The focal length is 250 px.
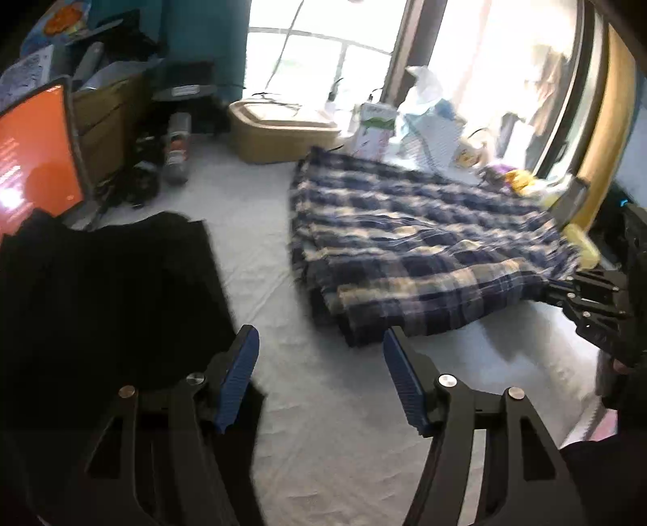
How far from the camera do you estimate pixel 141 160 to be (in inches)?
8.96

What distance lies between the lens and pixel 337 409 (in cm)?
12.8

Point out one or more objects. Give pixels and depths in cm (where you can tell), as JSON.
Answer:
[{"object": "orange-lit screen", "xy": [37, 162]}, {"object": "tan basket", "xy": [283, 130], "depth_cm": 28.6}, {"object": "white bed sheet", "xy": [324, 405], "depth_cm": 12.8}, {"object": "black garment", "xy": [101, 291]}]

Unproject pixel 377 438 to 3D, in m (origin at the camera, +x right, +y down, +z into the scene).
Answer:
(0.033, 0.101, 0.119)

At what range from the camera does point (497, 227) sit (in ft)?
0.961

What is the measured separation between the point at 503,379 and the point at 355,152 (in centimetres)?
36.7

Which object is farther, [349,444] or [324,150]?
[324,150]

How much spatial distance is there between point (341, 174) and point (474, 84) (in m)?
2.320

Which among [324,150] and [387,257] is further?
[324,150]

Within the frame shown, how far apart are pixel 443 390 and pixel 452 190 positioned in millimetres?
335

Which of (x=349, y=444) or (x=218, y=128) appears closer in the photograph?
(x=349, y=444)

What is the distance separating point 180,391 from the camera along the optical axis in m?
0.064

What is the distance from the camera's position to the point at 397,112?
324 mm

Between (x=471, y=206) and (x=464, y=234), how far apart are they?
9.1cm

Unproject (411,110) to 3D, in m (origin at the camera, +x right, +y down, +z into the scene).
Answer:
(0.175, -0.305, 0.394)

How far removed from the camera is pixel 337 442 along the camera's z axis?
114 mm

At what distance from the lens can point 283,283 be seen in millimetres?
183

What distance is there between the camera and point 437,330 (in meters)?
0.153
